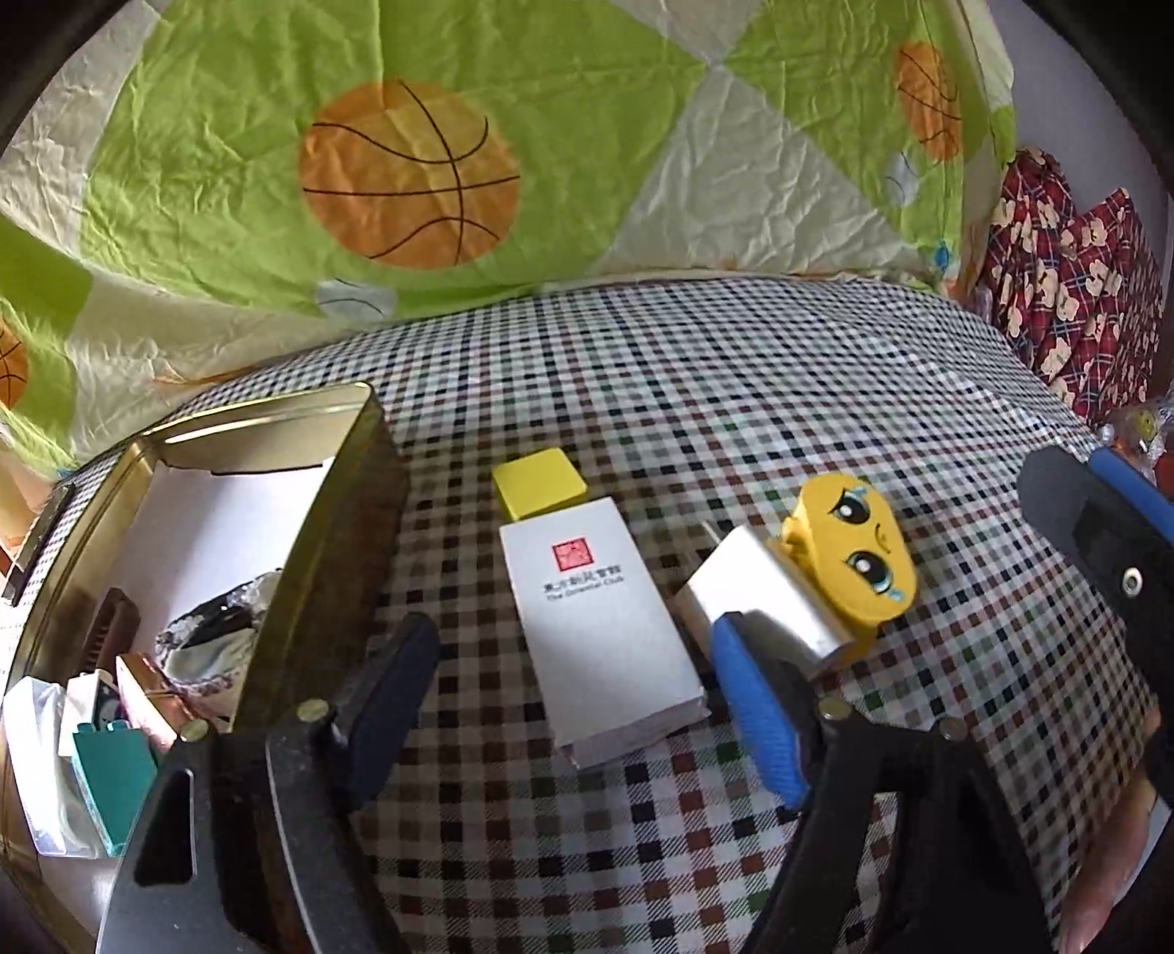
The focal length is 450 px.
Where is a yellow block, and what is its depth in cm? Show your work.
Pixel: (538, 481)
Edges: (497, 496), (577, 471)
Span in pixels = √((577 − 497)² + (496 − 471)²) = 84 px
Actual span ≈ 3.0 cm
Depth = focal length × actual span ÷ span in pixels = 450 × 3.0 ÷ 84 = 16.1 cm
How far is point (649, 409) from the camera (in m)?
0.229
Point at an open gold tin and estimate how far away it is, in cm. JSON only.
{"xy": [219, 558], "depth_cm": 16.7}
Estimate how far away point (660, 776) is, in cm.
10.9
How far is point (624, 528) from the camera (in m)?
0.141
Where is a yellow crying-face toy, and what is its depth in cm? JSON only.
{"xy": [863, 554], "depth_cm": 11.7}
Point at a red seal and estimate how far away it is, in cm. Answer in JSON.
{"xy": [572, 555], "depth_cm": 13.5}
